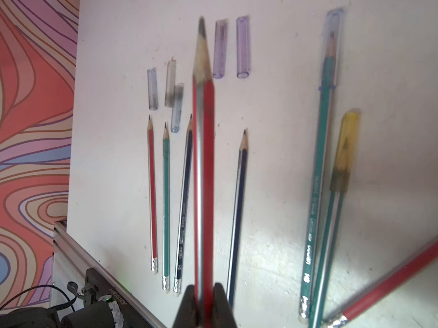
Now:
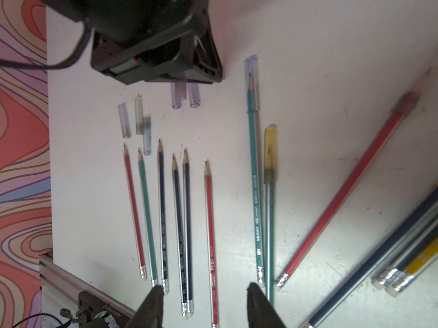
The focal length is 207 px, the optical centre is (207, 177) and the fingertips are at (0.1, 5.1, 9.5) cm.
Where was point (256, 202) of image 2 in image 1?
[313, 212]
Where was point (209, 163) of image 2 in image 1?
[250, 152]
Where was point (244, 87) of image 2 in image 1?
[319, 52]
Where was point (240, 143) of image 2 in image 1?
[301, 130]
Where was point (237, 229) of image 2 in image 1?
[278, 242]
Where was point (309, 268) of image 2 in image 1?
[381, 318]
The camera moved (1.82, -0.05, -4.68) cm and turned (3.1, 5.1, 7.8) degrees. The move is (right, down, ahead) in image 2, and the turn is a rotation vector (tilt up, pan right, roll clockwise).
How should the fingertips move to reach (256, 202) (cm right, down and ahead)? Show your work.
In image 1: (313, 212)
Lens distortion: small
Without the rotation = (313, 212) rotated by (-3.1, -5.1, -7.8) degrees = (296, 209)
Shift in x = 296 - 256 = 40 px
Pixels from centre = 296 - 207 = 89 px
Depth = (focal length · move right - pixels from centre · move ahead) / shift = (207 · 1.82 - 89 · (-4.68)) / 40 = (376.74 - (-416.52)) / 40 = 793.26 / 40 = 19.8 cm
Right of the camera ≈ 4.7 cm
Down from the camera ≈ 2.2 cm
From the fingertips = (right, down, depth) - fingertips = (4.7, 2.2, 19.8) - (0.1, 5.1, 9.5) = (4.6, -2.9, 10.3) cm
Would the fingertips close on that exact spot? no
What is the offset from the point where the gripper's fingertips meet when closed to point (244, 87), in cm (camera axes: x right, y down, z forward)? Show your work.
In image 1: (319, 52)
Lens distortion: small
Without the rotation = (319, 52) rotated by (-3.1, -5.1, -7.8) degrees = (278, 59)
Shift in x = 278 - 244 = 34 px
Pixels from centre = 278 - 207 = 71 px
Depth = (focal length · move right - pixels from centre · move ahead) / shift = (207 · 1.82 - 71 · (-4.68)) / 34 = (376.74 - (-332.28)) / 34 = 709.02 / 34 = 20.9 cm
Right of the camera ≈ 3.7 cm
Down from the camera ≈ -8.5 cm
From the fingertips = (right, down, depth) - fingertips = (3.7, -8.5, 20.9) - (0.1, 5.1, 9.5) = (3.6, -13.6, 11.4) cm
Would the fingertips close on that exact spot? no
